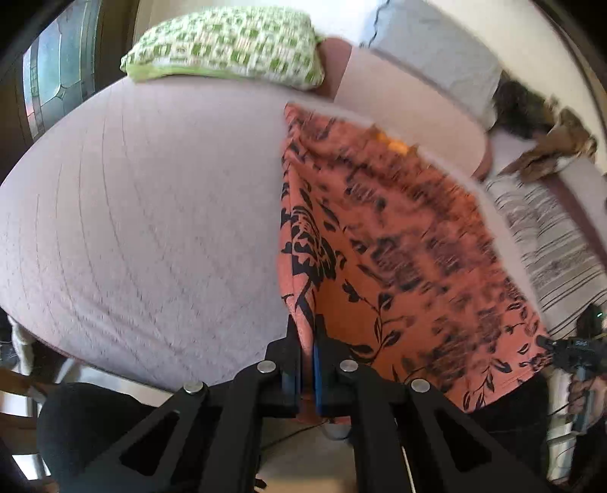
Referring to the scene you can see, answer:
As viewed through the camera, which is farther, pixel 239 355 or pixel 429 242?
pixel 429 242

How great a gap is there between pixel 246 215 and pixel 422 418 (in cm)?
21.1

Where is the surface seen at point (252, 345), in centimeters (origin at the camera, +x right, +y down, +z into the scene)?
(-3.6, 6.6, 16.4)

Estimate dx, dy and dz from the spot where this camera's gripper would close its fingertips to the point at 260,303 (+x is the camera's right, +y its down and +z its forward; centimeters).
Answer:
(-3.2, 0.2, 5.2)

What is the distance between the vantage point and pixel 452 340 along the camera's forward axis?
19.6 cm

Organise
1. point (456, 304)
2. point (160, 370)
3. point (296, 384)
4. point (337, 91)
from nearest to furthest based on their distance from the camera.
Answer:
point (296, 384) < point (160, 370) < point (456, 304) < point (337, 91)

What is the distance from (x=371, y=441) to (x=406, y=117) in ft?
2.638

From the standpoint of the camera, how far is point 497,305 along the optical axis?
0.881 feet

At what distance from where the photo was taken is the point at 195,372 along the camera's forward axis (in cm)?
13.9

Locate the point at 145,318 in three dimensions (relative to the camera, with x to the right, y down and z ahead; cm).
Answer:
(-11.6, 4.6, 14.2)

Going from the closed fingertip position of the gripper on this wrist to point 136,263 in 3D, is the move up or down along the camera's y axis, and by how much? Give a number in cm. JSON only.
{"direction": "up", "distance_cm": 2.9}

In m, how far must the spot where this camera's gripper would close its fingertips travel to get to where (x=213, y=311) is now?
0.075

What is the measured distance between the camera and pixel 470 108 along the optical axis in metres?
0.580

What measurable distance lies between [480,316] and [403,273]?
0.153 metres

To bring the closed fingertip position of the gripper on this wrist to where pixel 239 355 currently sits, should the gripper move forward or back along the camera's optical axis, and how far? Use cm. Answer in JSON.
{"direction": "forward", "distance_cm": 2.5}

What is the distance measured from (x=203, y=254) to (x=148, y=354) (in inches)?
3.70

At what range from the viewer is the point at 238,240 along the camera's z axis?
20.4 centimetres

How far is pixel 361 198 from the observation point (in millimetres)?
277

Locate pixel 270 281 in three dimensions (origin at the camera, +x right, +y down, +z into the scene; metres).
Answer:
(-0.026, 0.021, 0.195)

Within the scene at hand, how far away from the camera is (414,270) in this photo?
234 mm

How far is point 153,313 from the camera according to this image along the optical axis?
0.146 metres

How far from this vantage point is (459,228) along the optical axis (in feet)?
1.129

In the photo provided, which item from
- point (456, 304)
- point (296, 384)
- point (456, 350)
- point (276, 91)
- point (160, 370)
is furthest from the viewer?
point (276, 91)

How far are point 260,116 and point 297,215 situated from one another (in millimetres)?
305

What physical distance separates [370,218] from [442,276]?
11.6cm

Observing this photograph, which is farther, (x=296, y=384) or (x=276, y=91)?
(x=276, y=91)

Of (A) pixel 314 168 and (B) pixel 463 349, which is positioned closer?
(B) pixel 463 349
